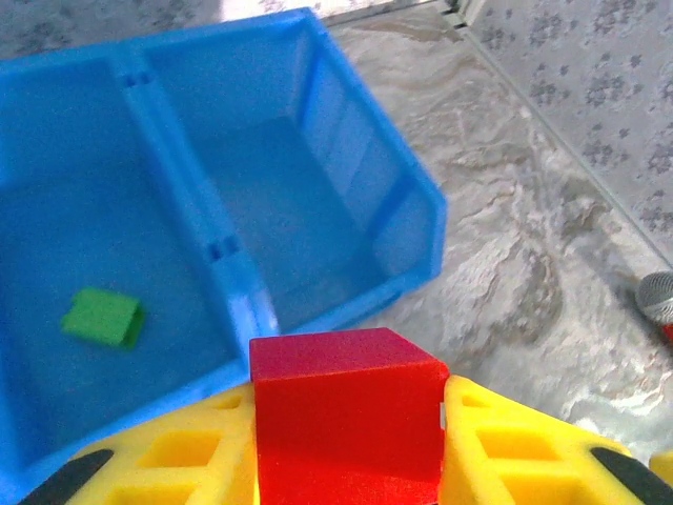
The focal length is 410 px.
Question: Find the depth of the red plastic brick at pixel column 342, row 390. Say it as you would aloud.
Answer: eight centimetres

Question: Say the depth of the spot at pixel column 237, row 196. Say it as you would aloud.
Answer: thirty-seven centimetres

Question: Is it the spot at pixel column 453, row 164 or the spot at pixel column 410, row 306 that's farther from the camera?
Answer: the spot at pixel column 453, row 164

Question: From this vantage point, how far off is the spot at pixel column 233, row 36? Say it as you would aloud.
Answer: thirty-one centimetres

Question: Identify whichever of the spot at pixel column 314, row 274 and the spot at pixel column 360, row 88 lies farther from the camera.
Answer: the spot at pixel column 314, row 274

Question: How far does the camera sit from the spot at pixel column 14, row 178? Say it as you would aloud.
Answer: thirty-one centimetres

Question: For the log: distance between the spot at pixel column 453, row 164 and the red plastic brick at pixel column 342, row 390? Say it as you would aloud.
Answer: forty-one centimetres

